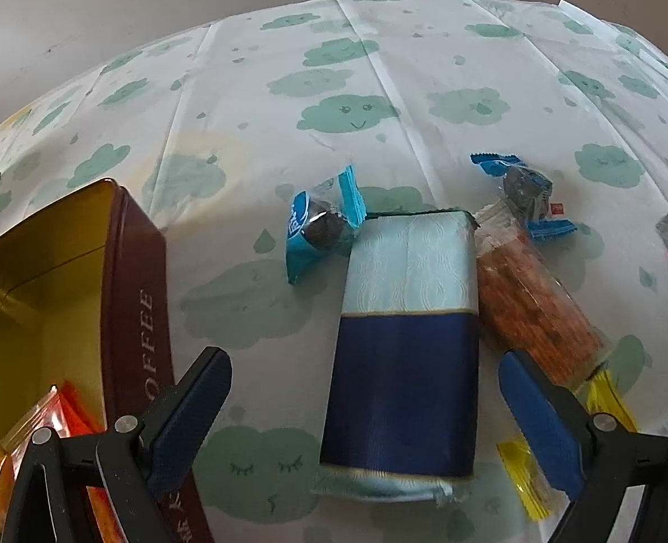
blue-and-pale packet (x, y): (404,350)
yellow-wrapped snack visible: Yes
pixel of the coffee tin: (136,300)
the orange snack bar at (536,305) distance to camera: 123 mm
